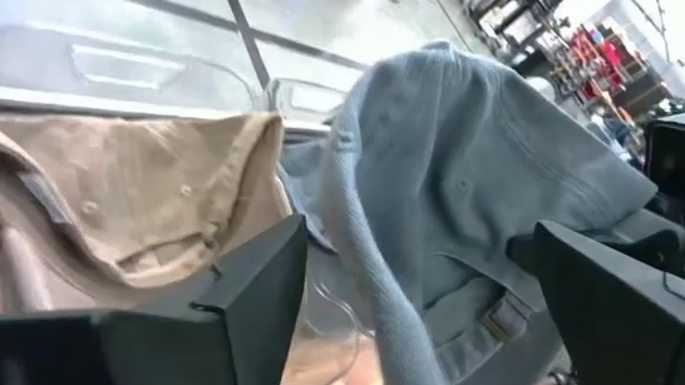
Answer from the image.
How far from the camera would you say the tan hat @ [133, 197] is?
roughly 31.1 cm
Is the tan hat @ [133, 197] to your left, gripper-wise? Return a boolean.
true
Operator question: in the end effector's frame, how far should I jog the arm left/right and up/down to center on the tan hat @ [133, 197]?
21.6 cm left, 7.0 cm down
